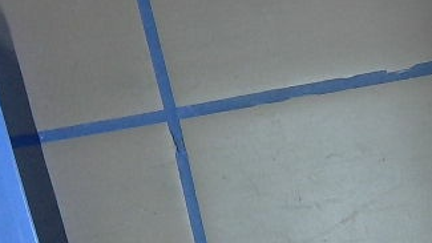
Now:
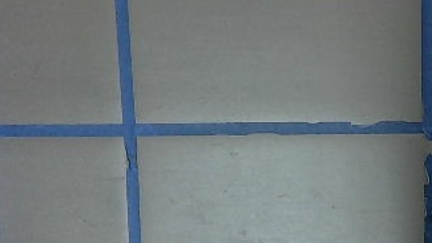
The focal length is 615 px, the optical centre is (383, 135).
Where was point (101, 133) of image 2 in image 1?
[145, 122]
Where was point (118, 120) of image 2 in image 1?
[159, 106]
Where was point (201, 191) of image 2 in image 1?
[250, 164]
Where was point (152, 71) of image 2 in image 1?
[182, 52]
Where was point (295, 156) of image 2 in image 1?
[337, 113]
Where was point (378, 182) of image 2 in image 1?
[424, 127]
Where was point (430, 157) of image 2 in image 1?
out of view
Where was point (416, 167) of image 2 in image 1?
out of view
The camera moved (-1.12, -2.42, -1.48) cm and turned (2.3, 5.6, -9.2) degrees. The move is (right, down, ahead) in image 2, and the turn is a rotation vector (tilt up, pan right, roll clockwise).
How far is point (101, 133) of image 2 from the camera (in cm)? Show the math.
Same point in image 1: (145, 122)
Lens distortion: small
Corrected for the turn = (145, 122) rotated by (-2.3, -5.6, 9.2) degrees = (77, 102)
Disparity in y = 102 - 133 = -31 px
Pixels from centre = 102 - 135 = -33 px
Depth = (focal length · move down - pixels from centre · move ahead) / disparity = (615 · (-2.42) - (-33) · (-1.48)) / (-31) = (-1488.3 - 48.84) / (-31) = -1537.14 / (-31) = 49.6 cm
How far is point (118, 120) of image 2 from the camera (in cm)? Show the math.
Same point in image 1: (159, 106)
Lens distortion: small
Corrected for the turn = (159, 106) rotated by (-2.3, -5.6, 9.2) degrees = (95, 88)
Disparity in y = 88 - 120 = -32 px
Pixels from centre = 88 - 135 = -47 px
Depth = (focal length · move down - pixels from centre · move ahead) / disparity = (615 · (-2.42) - (-47) · (-1.48)) / (-32) = (-1488.3 - 69.56) / (-32) = -1557.86 / (-32) = 48.7 cm
